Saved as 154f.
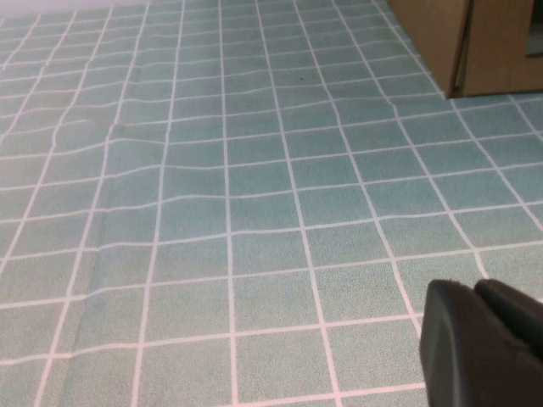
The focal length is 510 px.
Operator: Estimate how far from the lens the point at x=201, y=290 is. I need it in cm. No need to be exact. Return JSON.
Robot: {"result_cm": 30}
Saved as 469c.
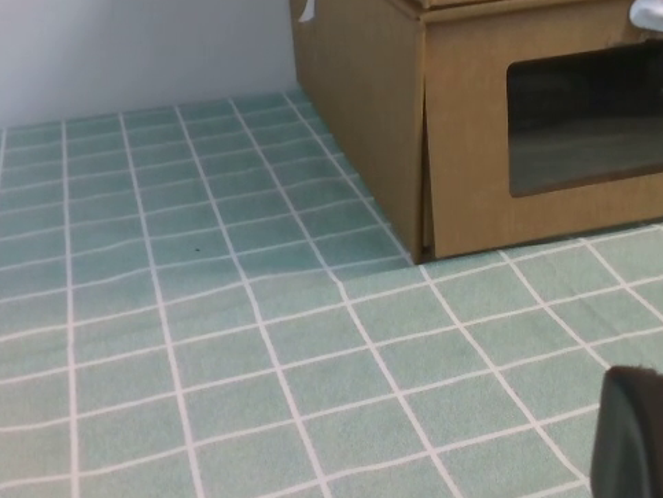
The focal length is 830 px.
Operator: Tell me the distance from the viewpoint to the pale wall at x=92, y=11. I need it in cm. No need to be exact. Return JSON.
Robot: {"result_cm": 70}
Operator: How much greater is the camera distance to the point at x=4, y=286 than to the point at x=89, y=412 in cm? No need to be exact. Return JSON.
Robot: {"result_cm": 10}
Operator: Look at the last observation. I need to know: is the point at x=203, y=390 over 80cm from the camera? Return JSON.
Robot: {"result": false}
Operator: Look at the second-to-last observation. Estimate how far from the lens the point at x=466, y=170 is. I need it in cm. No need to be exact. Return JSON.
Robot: {"result_cm": 38}
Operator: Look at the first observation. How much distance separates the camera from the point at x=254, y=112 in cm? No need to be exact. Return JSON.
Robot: {"result_cm": 46}
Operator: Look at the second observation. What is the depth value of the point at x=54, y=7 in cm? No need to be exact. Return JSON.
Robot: {"result_cm": 69}
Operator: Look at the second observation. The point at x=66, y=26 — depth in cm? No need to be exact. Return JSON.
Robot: {"result_cm": 70}
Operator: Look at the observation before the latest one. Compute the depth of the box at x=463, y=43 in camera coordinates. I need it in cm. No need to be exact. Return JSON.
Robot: {"result_cm": 42}
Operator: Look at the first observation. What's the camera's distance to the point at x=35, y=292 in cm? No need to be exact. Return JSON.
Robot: {"result_cm": 31}
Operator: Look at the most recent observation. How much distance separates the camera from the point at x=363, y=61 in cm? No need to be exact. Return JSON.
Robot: {"result_cm": 53}
